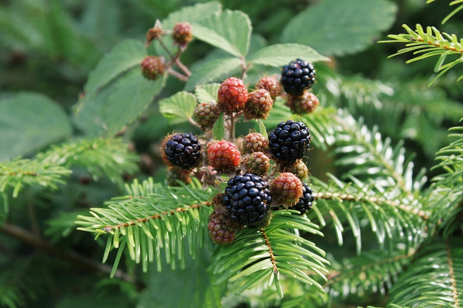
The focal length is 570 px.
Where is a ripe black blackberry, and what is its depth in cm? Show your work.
Position in the image: (247, 199)
Opposite edges: (245, 174), (249, 224)
Size in the image = √((249 − 245)² + (224 − 174)²) = 50 px
Actual size ≈ 1.9 cm
Distance = focal length × actual size ÷ size in the image = 570 × 1.9 ÷ 50 = 21.7 cm
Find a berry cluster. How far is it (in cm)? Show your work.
Position in the image: (251, 154)
Opposite edges: (212, 239), (297, 59)
Size in the image = √((297 − 212)² + (239 − 59)²) = 199 px
Actual size ≈ 8.3 cm
Distance = focal length × actual size ÷ size in the image = 570 × 8.3 ÷ 199 = 23.8 cm
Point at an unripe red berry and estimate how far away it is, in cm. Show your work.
Position in the image: (232, 94)
Opposite edges: (232, 77), (232, 111)
Size in the image = 111 − 77 = 34 px
Actual size ≈ 1.5 cm
Distance = focal length × actual size ÷ size in the image = 570 × 1.5 ÷ 34 = 25.1 cm
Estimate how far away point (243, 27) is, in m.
0.290
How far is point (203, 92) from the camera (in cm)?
25.5
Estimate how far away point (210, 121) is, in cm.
24.9
